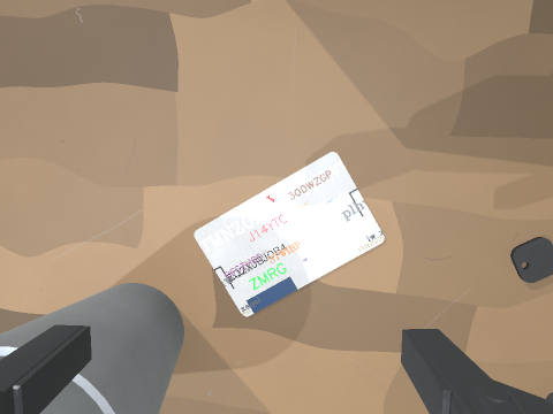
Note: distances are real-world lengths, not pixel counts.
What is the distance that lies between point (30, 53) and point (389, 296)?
0.223 m

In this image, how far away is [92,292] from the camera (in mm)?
229

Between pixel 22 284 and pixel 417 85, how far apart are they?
0.233 meters

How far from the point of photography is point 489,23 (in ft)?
0.660

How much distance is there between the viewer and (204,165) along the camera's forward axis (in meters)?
0.217

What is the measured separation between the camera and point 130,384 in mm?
144

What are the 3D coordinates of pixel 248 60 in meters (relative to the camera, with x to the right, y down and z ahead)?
(-0.014, -0.073, 0.210)

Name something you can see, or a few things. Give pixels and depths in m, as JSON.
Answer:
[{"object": "card", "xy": [289, 235], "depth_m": 0.218}, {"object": "cup", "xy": [120, 352], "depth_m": 0.151}, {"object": "key", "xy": [546, 254], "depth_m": 0.210}]

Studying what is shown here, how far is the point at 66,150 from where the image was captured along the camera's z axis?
0.220m

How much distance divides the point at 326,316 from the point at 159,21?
0.570 feet

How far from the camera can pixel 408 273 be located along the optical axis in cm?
21.8

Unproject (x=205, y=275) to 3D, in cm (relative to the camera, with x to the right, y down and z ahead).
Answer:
(-3.8, 3.6, 22.5)

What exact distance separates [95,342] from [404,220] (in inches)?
5.95

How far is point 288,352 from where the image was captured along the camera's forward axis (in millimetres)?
227

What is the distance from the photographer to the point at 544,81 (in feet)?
0.665
